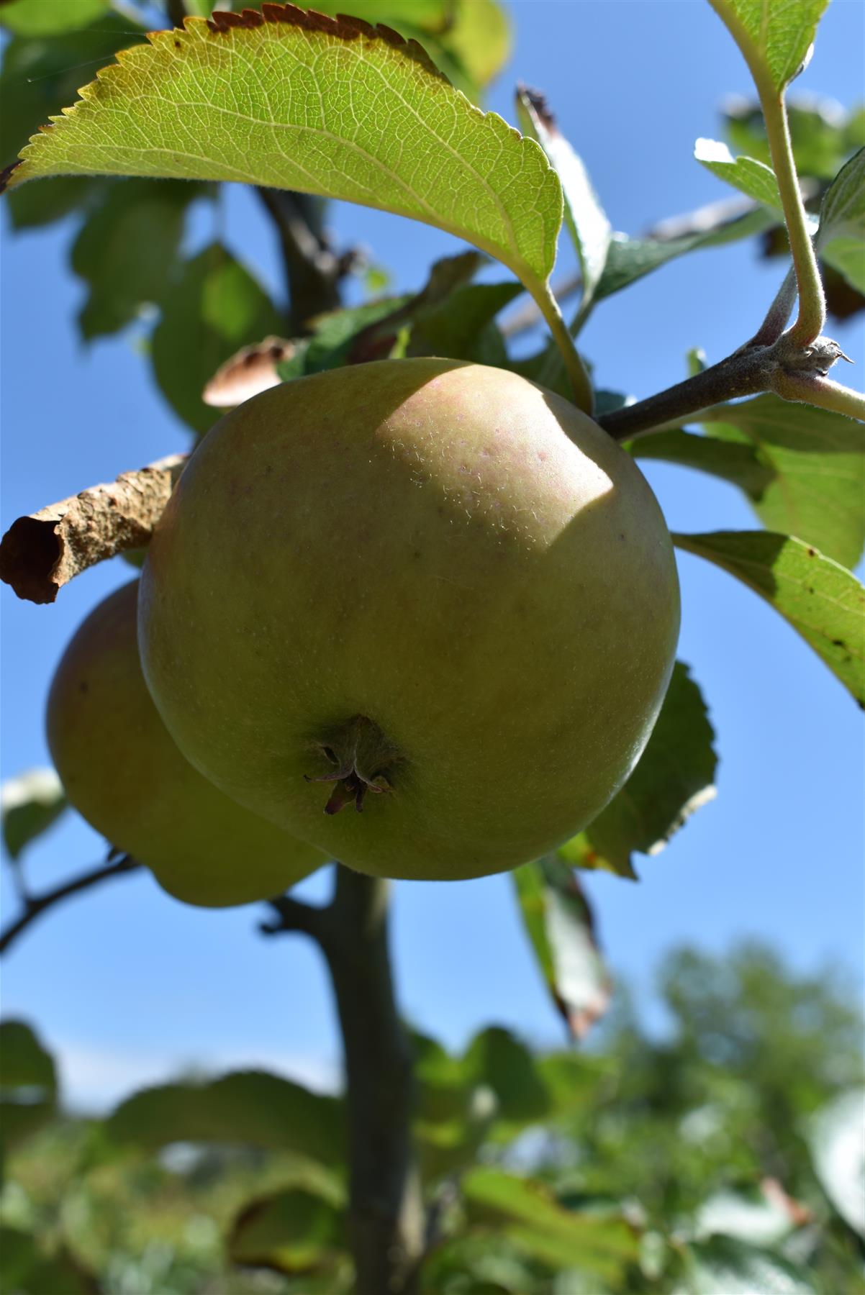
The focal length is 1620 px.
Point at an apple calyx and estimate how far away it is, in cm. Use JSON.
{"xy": [355, 763], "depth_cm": 22.1}
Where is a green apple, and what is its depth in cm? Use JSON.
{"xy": [411, 615], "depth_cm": 20.7}
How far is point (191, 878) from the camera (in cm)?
27.1
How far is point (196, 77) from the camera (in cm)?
21.3
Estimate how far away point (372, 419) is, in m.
0.215
